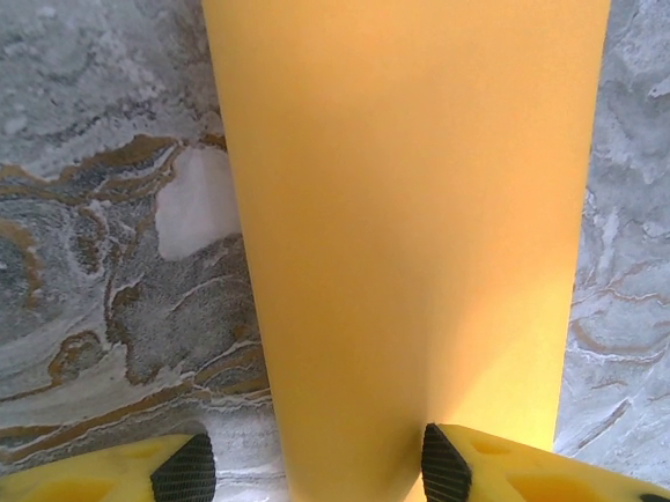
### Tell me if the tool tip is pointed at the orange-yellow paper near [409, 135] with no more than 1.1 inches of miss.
No

